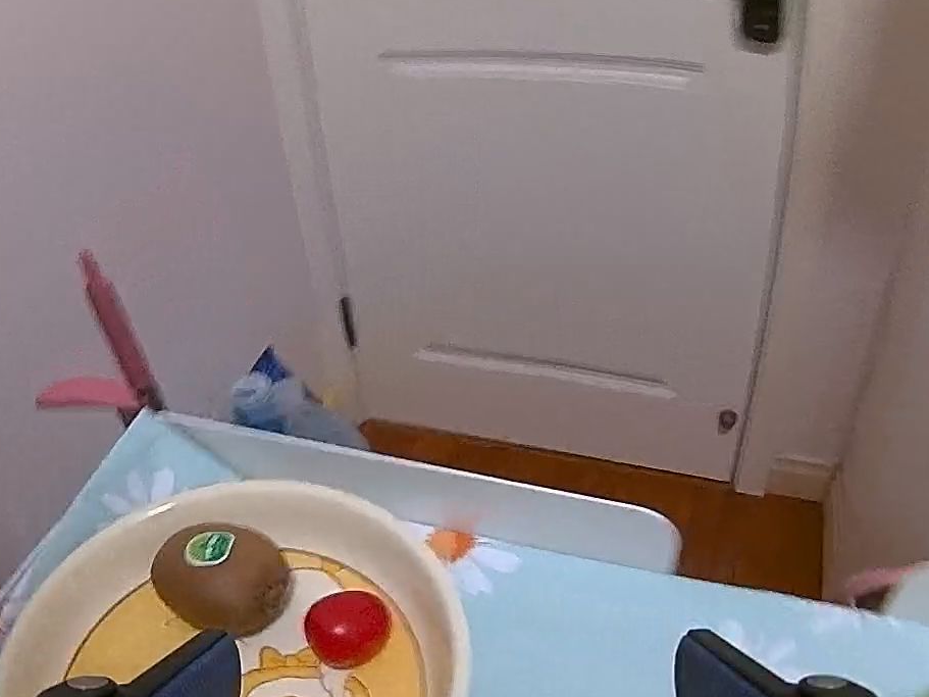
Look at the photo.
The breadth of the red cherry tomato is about 3.6 cm.
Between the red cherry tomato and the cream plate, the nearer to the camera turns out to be the red cherry tomato.
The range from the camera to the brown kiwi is 29.8 cm.
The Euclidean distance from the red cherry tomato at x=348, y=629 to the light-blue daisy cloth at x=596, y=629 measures 10.4 cm.
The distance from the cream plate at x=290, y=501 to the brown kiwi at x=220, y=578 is 5.7 cm.
